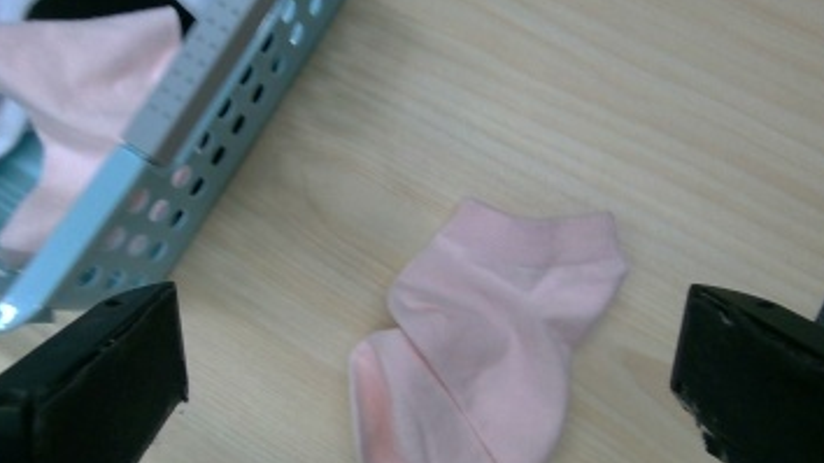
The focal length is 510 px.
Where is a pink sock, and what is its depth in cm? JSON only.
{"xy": [499, 296], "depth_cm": 20.8}
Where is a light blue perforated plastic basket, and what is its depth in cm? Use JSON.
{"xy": [122, 238], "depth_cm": 17.2}
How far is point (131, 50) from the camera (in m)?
0.19
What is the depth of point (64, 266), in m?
0.14
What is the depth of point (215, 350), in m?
0.21
